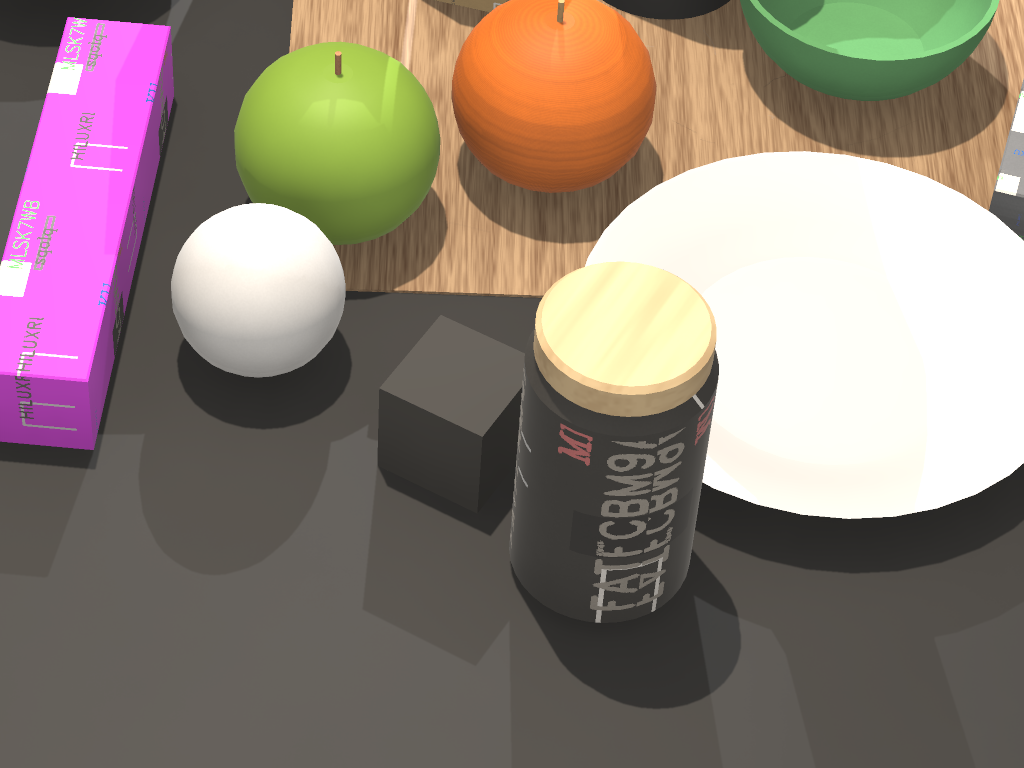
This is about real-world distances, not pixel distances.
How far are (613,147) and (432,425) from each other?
0.16 metres

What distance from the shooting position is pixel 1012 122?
1.20 meters

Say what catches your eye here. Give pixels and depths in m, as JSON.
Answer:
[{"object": "ball", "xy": [258, 290], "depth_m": 1.076}, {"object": "box", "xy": [80, 229], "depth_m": 1.117}]

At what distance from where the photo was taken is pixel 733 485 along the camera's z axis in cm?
107.0

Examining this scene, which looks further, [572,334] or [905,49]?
[905,49]

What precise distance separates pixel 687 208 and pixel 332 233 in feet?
0.48

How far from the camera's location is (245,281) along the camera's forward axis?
3.531 ft

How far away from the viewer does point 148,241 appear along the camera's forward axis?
1170 millimetres

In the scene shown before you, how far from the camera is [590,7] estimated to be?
1164mm

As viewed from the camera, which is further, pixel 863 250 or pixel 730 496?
pixel 863 250

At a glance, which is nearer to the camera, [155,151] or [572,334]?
[572,334]

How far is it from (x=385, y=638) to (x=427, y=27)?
1.086 ft

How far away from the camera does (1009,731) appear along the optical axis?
3.381ft

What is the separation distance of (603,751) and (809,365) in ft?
0.66

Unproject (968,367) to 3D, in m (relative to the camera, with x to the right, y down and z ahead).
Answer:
(0.179, -0.006, 1.138)

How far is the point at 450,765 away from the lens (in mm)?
1009

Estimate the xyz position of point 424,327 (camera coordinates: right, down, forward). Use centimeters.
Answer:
(-3.5, -2.2, 114.7)

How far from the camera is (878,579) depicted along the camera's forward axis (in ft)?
3.52
